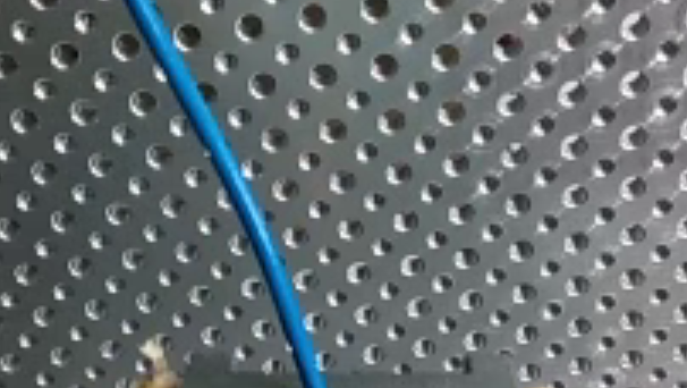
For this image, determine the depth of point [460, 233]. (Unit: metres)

About 0.368 m from the camera.

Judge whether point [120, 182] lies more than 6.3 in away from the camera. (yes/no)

yes

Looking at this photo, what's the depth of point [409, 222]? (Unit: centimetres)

Depth: 37.0 cm.

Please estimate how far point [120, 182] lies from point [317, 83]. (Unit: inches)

Best guess: 3.0 in.

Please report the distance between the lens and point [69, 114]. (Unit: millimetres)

I'd estimate 341 mm.

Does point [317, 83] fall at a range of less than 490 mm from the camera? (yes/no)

yes

